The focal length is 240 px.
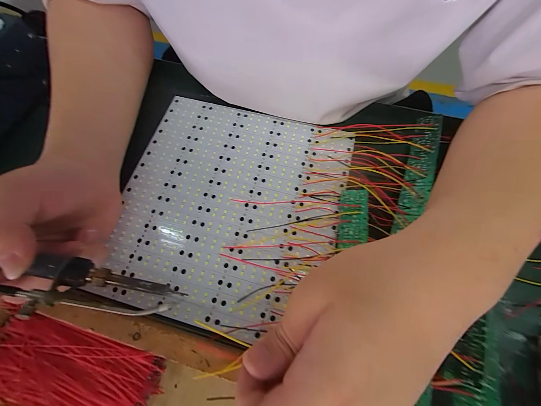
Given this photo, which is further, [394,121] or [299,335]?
[394,121]

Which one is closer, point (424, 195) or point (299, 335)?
point (299, 335)

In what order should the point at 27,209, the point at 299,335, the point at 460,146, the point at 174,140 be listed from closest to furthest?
the point at 299,335, the point at 27,209, the point at 460,146, the point at 174,140

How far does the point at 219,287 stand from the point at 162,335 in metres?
0.06

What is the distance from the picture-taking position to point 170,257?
0.24 metres

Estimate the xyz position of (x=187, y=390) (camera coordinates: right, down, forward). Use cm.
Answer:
(-6.6, 14.9, 19.5)

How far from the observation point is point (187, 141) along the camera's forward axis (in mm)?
289

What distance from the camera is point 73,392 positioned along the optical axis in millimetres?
188

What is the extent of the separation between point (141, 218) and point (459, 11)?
0.32 meters

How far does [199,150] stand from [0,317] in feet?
0.74

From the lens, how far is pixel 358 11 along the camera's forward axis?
210mm

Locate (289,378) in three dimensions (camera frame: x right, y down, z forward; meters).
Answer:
(0.009, 0.087, 0.121)

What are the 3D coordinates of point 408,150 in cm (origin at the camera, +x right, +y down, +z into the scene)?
(15.5, -5.9, 27.5)

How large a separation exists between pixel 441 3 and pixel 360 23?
0.06m

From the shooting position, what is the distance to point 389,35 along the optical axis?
8.30 inches

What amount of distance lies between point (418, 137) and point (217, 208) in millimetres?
235

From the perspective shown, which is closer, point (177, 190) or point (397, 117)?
point (177, 190)

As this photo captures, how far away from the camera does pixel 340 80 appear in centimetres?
25.2

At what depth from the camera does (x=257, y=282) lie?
227 mm

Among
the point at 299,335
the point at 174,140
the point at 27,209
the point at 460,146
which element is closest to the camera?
the point at 299,335

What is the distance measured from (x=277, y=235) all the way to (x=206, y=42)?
0.701 feet

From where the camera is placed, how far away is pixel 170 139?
289mm

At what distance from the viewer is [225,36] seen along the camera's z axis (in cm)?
25.2
